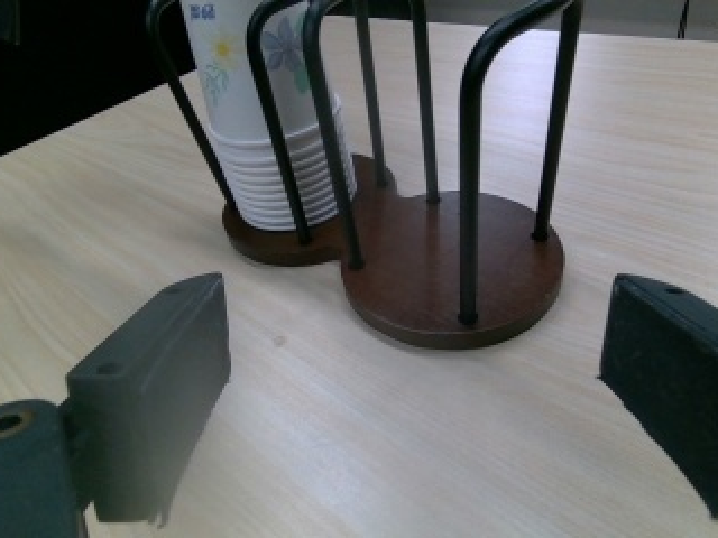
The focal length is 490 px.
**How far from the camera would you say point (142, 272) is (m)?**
0.285 metres.

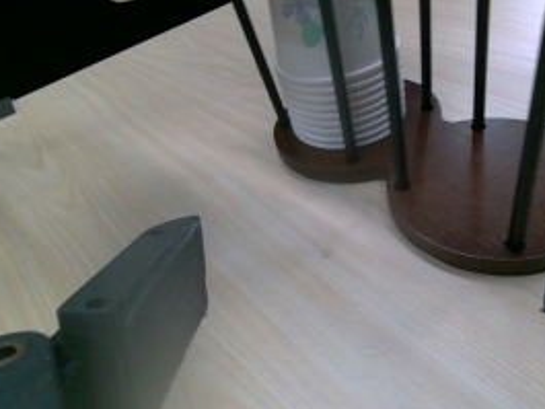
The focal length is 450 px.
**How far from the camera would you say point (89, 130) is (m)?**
0.388 metres.

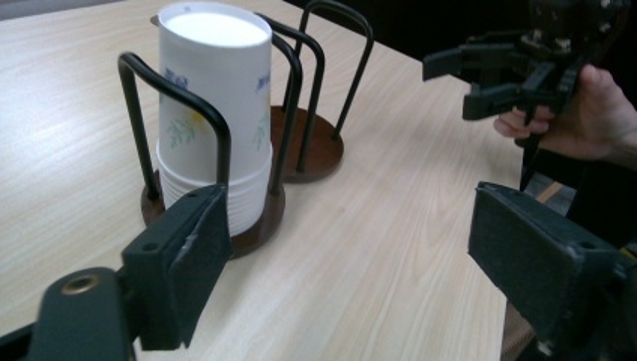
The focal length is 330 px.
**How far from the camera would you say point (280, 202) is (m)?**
0.264 metres.

